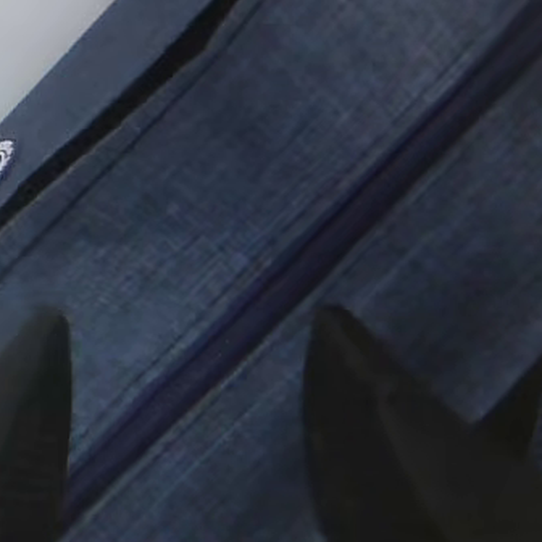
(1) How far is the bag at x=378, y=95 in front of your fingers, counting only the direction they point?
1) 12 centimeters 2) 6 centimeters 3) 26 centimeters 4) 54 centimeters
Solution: 2) 6 centimeters
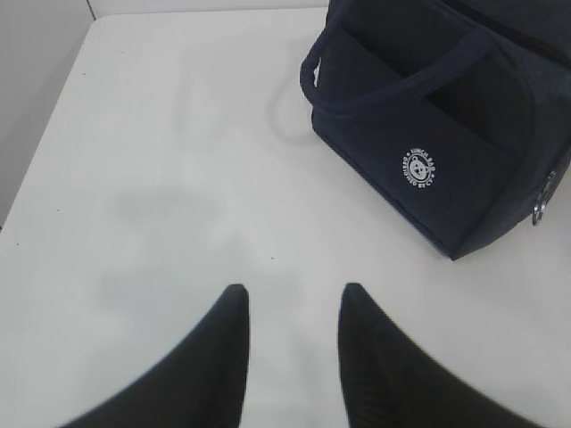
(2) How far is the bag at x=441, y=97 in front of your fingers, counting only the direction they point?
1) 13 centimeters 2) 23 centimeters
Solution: 2) 23 centimeters
